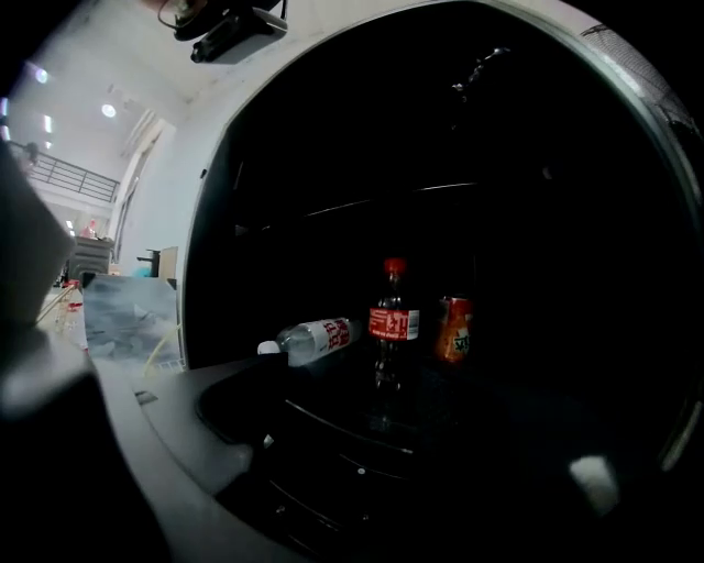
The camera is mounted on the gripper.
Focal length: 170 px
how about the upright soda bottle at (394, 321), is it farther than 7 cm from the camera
Yep

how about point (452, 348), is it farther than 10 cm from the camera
Yep

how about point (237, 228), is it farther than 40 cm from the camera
Nope

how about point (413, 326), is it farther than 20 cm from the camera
Nope

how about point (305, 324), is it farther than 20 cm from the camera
Yep

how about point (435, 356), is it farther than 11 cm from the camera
Yep

